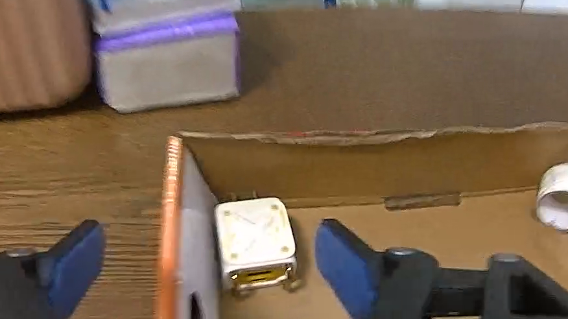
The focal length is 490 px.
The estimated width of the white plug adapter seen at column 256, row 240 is 4.2 centimetres.
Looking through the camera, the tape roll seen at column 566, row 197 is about 27.2 centimetres away.
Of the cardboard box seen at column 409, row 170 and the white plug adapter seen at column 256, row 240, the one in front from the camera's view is the white plug adapter.
